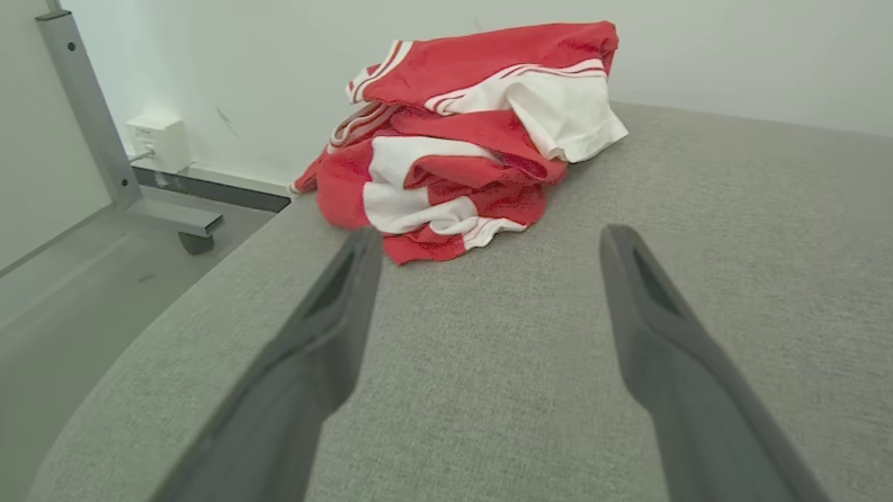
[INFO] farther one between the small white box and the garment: small white box
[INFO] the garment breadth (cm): 22.9
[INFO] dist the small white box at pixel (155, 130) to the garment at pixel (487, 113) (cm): 78.0
